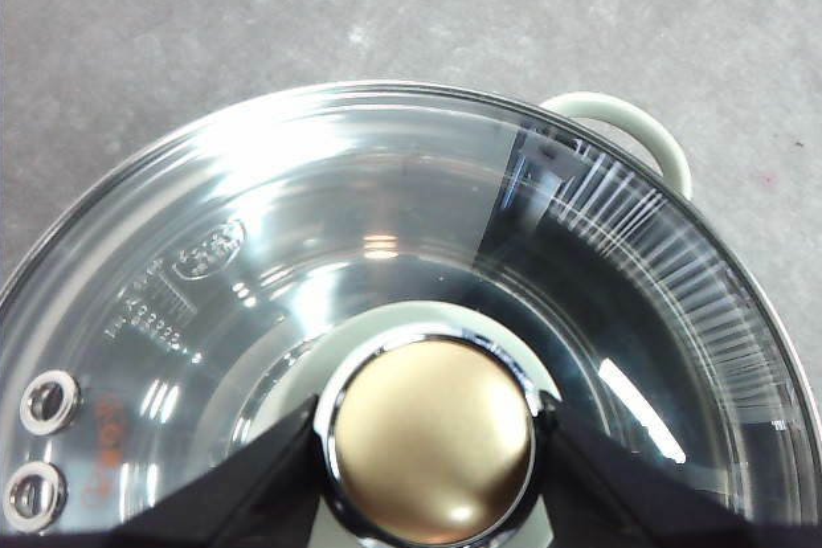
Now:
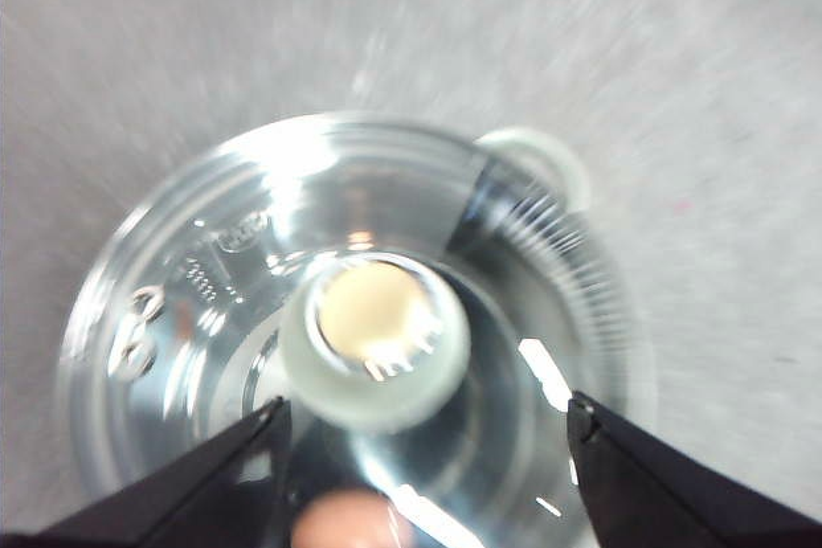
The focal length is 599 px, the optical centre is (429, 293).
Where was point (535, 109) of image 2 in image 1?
[579, 60]
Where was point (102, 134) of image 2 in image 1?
[30, 113]
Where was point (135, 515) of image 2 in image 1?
on the gripper
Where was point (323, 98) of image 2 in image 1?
[312, 55]
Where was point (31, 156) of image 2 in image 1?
out of view
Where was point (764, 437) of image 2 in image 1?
out of view
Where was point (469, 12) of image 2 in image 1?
out of view
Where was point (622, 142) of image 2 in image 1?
[690, 99]
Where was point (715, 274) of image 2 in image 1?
[815, 264]
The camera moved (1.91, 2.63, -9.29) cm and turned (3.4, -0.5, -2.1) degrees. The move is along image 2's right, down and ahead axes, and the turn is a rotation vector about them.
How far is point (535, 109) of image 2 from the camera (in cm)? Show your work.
In image 1: (579, 60)
Lens distortion: small
With the camera's turn undone = (579, 60) rotated by (-3.4, 0.5, 2.1) degrees = (589, 105)
Shift in x = 589 - 535 = 54 px
Pixels from centre = 589 - 429 = 160 px
Depth = (focal length · move right - pixels from centre · move ahead) / shift = (599 · 1.91 - 160 · (-9.29)) / 54 = (1144.09 - (-1486.4)) / 54 = 2630.49 / 54 = 48.7 cm
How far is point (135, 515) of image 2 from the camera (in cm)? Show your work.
In image 1: it moves with the camera, so can't triangulate
Depth by eye ≈ 8.3 cm
